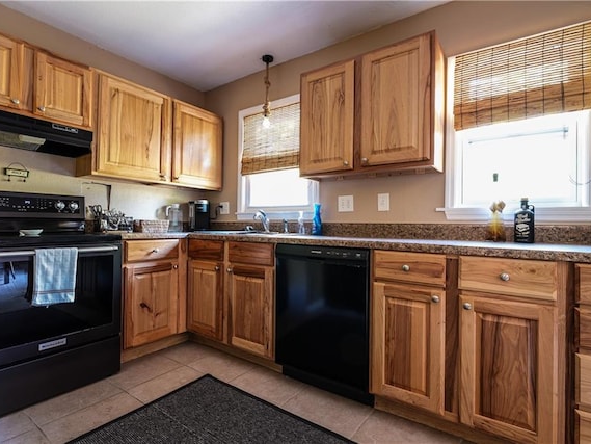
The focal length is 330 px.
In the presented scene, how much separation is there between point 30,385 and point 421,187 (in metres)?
2.60

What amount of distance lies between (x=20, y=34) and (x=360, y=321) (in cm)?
293

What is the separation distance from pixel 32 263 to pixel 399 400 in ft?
6.89

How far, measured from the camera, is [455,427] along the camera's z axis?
5.41ft

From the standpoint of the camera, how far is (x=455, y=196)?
2.14 meters

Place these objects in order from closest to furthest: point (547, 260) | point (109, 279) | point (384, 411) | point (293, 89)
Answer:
point (547, 260), point (384, 411), point (109, 279), point (293, 89)

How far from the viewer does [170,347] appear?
2.64 metres

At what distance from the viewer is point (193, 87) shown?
11.2ft

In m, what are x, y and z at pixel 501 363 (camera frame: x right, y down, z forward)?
(0.89, 0.61, 1.47)

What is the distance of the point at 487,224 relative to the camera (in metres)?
2.00

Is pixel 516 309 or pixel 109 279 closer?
pixel 516 309

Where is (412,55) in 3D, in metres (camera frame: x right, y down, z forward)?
(0.69, -0.98, 1.98)

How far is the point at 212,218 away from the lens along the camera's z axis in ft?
11.2

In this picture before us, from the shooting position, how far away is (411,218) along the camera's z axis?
2.27 metres

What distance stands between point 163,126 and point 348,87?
1589 mm

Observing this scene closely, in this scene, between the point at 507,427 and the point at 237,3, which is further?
the point at 237,3

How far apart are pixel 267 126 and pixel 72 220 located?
1.63m

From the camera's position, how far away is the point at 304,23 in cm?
237

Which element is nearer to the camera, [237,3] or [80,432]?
[80,432]

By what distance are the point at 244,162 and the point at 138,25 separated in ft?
4.36

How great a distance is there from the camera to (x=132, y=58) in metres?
2.84

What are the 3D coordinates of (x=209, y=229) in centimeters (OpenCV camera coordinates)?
(-88, 7, 336)

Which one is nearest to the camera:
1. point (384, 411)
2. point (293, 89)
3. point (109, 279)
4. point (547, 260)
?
point (547, 260)
